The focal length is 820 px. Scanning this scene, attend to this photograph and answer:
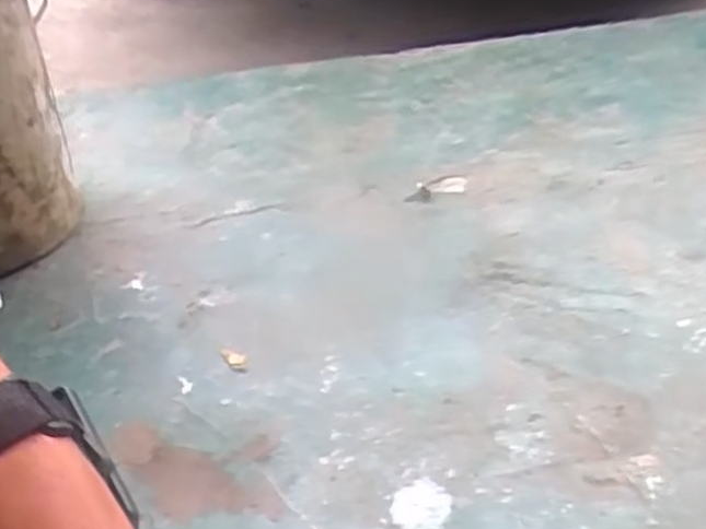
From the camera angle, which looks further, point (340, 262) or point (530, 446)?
point (340, 262)

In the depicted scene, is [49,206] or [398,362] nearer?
[398,362]

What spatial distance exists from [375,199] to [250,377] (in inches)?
12.96

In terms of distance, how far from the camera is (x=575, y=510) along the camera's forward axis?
59.7 cm

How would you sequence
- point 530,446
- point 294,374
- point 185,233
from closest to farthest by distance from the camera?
point 530,446 → point 294,374 → point 185,233

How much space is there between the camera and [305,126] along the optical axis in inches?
42.40

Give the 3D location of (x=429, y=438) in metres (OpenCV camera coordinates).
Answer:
(0.064, 0.146, 0.664)

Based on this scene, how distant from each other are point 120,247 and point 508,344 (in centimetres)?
43.3

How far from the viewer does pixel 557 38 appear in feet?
3.952

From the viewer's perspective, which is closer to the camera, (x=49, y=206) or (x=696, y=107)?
(x=49, y=206)

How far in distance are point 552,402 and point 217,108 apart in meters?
0.681

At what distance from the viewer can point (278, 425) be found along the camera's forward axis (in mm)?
694

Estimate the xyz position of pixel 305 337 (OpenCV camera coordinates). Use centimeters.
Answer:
(-4.4, 7.3, 79.0)

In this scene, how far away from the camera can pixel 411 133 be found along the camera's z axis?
107.7 cm

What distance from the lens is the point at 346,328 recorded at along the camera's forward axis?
31.51 inches

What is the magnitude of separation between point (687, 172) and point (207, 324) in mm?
572

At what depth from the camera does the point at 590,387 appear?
2.305 ft

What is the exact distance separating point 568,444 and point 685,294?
0.787 ft

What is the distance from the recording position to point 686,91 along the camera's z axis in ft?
3.497

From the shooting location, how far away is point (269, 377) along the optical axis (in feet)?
2.436

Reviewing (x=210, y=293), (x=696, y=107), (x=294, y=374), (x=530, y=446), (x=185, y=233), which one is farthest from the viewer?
(x=696, y=107)

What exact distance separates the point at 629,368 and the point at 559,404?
0.082m

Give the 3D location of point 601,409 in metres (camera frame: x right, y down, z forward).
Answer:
(0.211, 0.124, 0.676)
